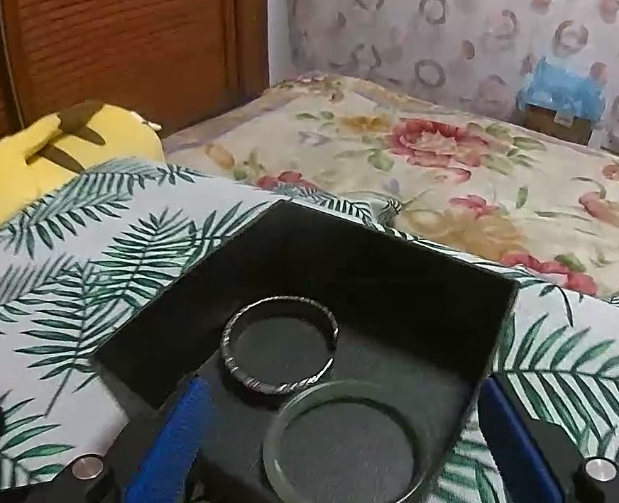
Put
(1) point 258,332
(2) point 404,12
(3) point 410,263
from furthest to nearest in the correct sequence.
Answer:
1. (2) point 404,12
2. (1) point 258,332
3. (3) point 410,263

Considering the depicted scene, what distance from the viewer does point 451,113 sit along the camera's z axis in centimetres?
125.4

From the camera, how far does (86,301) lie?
0.26 m

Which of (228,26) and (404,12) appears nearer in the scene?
(228,26)

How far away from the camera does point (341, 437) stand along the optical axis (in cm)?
17.7

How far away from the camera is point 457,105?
1910mm

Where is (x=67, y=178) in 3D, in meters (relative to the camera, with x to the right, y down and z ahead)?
(-0.377, -0.115, 0.600)

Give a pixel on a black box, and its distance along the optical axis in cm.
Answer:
[390, 278], 20.4 cm

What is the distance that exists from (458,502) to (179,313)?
0.472 feet

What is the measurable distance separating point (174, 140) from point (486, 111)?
1494mm

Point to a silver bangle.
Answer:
[278, 344]

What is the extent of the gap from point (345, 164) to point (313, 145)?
0.377ft

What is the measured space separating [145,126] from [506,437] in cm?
75.2

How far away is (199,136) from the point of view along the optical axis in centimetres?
99.0

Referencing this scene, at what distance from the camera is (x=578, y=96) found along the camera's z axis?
5.001ft

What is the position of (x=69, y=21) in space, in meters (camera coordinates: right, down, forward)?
(-0.526, -0.497, 0.747)

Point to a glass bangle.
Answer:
(348, 452)

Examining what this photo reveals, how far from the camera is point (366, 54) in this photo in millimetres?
2001

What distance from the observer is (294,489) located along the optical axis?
15.6 cm

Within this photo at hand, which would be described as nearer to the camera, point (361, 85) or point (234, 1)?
point (234, 1)
